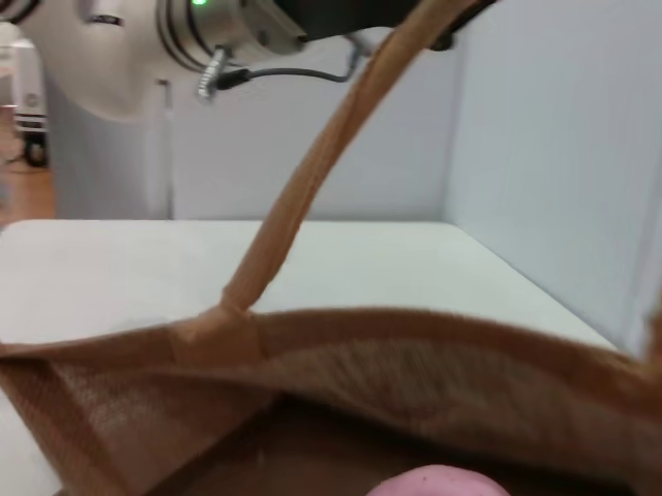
> How far away from the viewer does the surface at (305, 144) sit? A rough figure will do.
814 millimeters
> Tell me how far into the scene the surface at (267, 204) sits, measured from the camera. A rough figure will do.
832 millimeters
